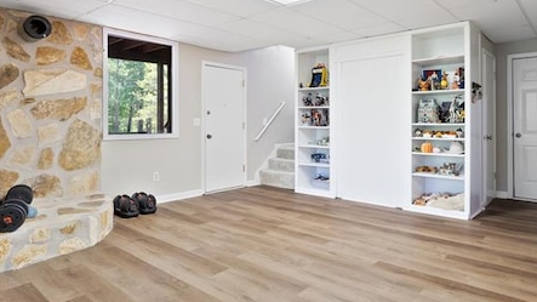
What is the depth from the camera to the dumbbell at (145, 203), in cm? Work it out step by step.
Opposite edges: (133, 200), (156, 200)
True size across the line of sight ≈ 29.1 cm
Size in pixels = 156 - 133 = 23 px
Focal length ≈ 370 px
Distance = focal length × true size / size in pixels = 370 × 29.1 / 23 = 468.1 cm
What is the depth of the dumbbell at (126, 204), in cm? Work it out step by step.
Opposite edges: (112, 206), (138, 206)
True size across the line of sight ≈ 30.4 cm
Size in pixels = 138 - 112 = 26 px
Distance = focal length × true size / size in pixels = 370 × 30.4 / 26 = 432.6 cm
